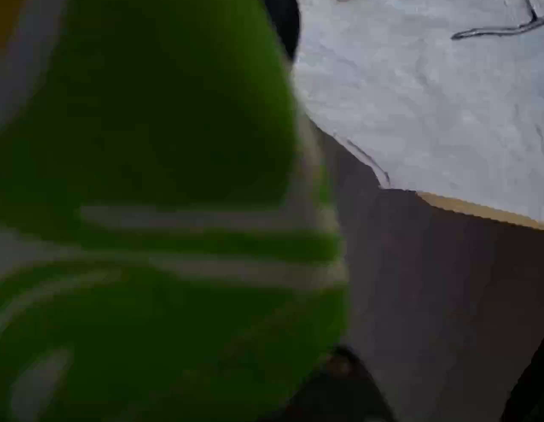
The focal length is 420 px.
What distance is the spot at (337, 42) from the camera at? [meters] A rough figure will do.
Approx. 0.27 meters

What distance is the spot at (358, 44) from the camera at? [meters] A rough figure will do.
Approx. 0.27 meters

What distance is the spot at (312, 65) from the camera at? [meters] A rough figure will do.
Approx. 0.33 meters

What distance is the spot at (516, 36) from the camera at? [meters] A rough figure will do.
Approx. 0.20 meters

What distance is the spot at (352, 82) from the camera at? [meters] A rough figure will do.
Approx. 0.33 meters

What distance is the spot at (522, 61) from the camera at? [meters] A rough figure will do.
Approx. 0.23 meters

